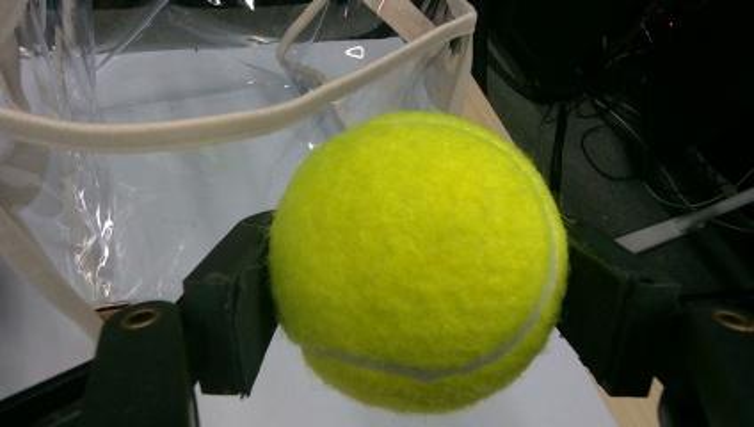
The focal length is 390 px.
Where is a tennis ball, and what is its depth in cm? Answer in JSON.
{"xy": [420, 262], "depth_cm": 6.8}
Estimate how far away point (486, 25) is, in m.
1.344
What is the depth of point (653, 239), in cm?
134.8
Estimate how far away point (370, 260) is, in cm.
6.9
